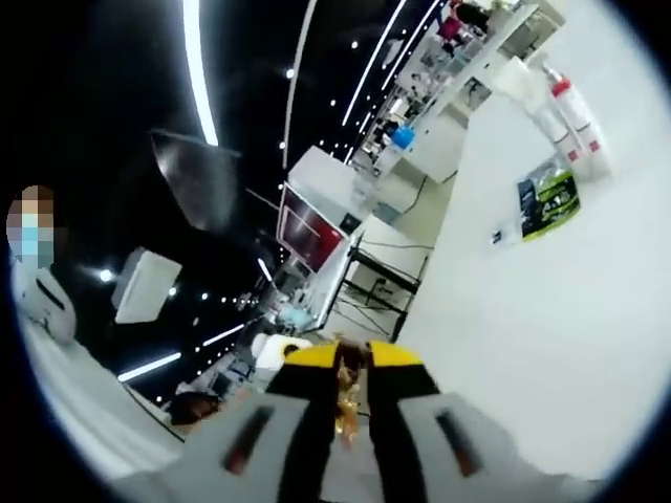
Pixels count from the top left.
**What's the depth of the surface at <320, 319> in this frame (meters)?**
0.465 m

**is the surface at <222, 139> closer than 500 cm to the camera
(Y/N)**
Y

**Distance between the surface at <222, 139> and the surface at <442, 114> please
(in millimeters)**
2957 mm

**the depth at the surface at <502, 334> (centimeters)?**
21.2 cm

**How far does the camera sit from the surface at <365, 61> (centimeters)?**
378.6 cm

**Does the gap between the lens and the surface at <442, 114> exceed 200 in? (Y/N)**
N

